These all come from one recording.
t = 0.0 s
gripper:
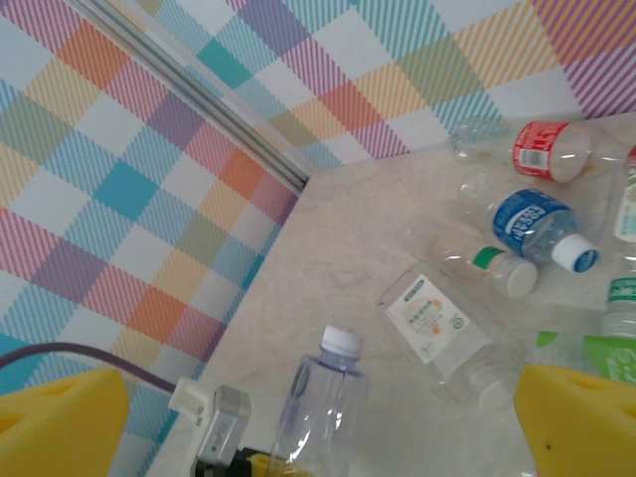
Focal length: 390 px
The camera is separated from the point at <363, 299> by 21.9 inches.
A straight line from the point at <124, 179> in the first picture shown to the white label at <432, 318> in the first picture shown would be 24.0 inches long.
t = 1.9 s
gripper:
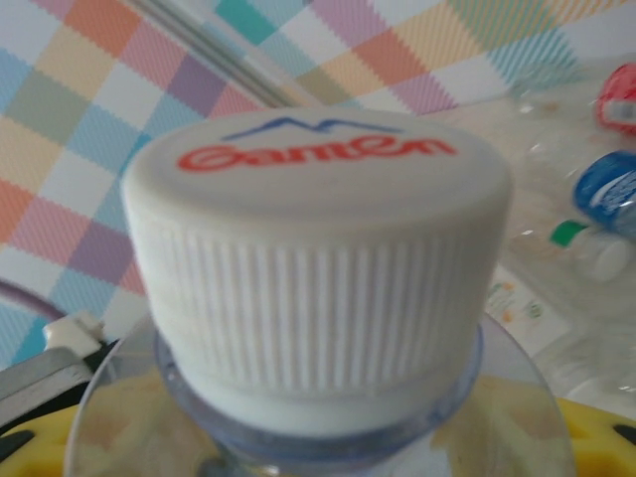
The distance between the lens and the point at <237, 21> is 25.1 inches.
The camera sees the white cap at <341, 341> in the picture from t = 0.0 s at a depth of 12.2 inches.
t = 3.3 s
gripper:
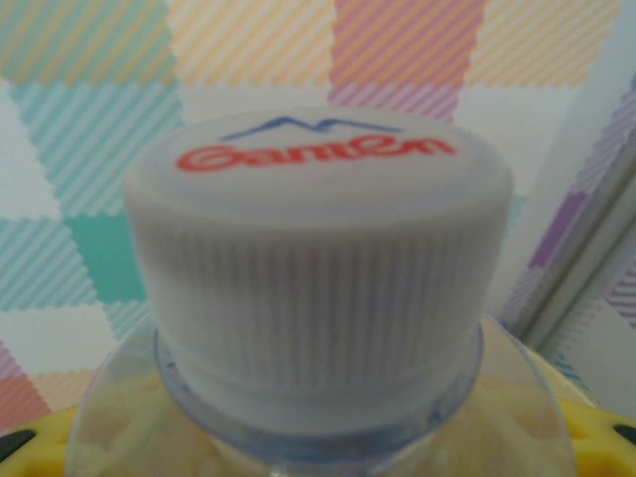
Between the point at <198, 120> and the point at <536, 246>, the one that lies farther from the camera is the point at <536, 246>.
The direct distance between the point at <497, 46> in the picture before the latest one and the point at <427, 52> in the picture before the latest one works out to 3.6 inches.
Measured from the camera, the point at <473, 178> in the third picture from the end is 19.3 inches away.
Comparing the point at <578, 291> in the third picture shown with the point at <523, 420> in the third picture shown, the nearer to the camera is the point at <523, 420> in the third picture shown.
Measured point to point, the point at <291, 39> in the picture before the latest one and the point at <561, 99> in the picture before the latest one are 15.7 inches apart.
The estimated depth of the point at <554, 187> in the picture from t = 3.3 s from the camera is 12.6 inches.
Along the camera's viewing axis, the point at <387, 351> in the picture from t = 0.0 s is 18.7 inches out.
